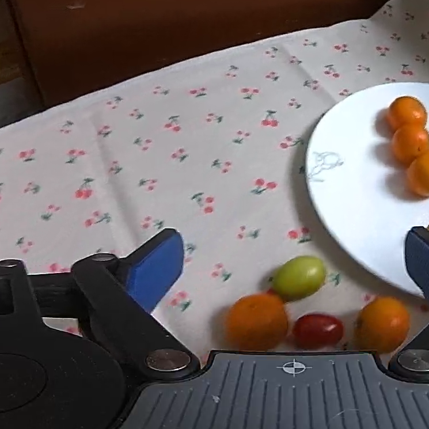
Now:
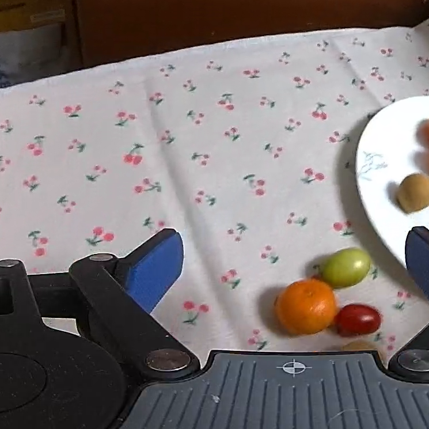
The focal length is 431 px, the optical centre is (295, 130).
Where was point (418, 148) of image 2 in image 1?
[378, 140]
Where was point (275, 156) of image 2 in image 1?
[224, 171]
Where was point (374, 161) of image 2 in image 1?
[326, 161]
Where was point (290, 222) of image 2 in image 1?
[241, 236]
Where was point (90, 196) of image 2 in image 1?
[45, 235]
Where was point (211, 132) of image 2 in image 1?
[158, 156]
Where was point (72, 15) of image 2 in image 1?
[25, 64]
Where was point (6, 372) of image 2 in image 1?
on the gripper
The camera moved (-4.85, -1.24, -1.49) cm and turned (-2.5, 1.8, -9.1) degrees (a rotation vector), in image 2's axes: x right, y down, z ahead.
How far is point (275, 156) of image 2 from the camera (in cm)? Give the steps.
Match in image 1: (224, 171)
Lens distortion: small
Without the rotation = (224, 171) rotated by (2.5, -1.8, 9.1) degrees = (206, 140)
Shift in x = 206 − 275 = -69 px
Pixels from centre = 206 − 295 = -89 px
Depth = (focal length × move right − pixels from centre × move ahead) ÷ shift = (431 × (-4.85) − (-89) × (-1.49)) ÷ (-69) = (-2090.35 − 132.61) ÷ (-69) = -2222.96 ÷ (-69) = 32.2 cm
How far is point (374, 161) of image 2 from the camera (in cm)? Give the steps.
Match in image 1: (326, 161)
Lens distortion: small
Without the rotation = (326, 161) rotated by (2.5, -1.8, 9.1) degrees = (309, 146)
Shift in x = 309 − 374 = -65 px
Pixels from centre = 309 − 295 = 14 px
Depth = (focal length × move right − pixels from centre × move ahead) ÷ shift = (431 × (-4.85) − 14 × (-1.49)) ÷ (-65) = (-2090.35 − (-20.86)) ÷ (-65) = -2069.49 ÷ (-65) = 31.8 cm
